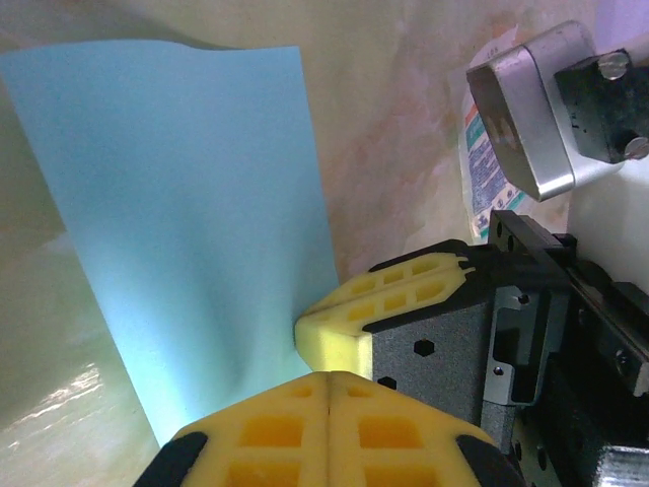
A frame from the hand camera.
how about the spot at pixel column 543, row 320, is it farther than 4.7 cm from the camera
yep
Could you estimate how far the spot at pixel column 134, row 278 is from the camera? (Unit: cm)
10.2 cm, roughly.
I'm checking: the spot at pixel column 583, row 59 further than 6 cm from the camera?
yep
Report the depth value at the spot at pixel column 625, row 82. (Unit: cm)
I'd say 8.7 cm.
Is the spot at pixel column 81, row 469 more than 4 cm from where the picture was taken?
yep
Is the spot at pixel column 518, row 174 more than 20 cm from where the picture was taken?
nope
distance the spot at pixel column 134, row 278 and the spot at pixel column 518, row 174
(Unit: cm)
It's about 11.5 cm.
